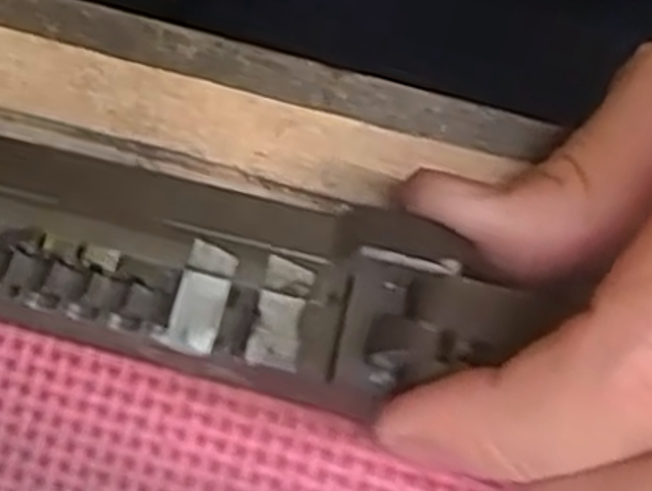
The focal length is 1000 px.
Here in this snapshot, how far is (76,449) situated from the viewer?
176mm

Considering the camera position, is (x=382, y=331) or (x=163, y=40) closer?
(x=382, y=331)

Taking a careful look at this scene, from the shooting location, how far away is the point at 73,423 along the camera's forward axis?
177mm

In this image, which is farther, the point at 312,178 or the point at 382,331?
the point at 312,178

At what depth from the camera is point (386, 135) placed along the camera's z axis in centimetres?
19.8

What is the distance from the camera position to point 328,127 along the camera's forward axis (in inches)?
7.77

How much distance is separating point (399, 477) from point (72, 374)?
60mm

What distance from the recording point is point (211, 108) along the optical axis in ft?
0.65

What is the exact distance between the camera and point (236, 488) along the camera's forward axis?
0.18 m

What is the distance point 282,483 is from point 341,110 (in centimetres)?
7.2

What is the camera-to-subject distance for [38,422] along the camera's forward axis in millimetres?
176

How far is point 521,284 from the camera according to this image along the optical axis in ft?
0.56

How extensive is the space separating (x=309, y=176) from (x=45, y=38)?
61 mm

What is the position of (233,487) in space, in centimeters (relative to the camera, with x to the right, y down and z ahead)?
(-1.7, 4.2, 17.8)

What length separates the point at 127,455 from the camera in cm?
17.7

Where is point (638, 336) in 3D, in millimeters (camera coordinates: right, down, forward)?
(39, 11, 135)

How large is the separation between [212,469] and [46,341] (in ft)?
0.12

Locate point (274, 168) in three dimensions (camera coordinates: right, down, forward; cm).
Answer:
(-1.0, -1.5, 19.7)
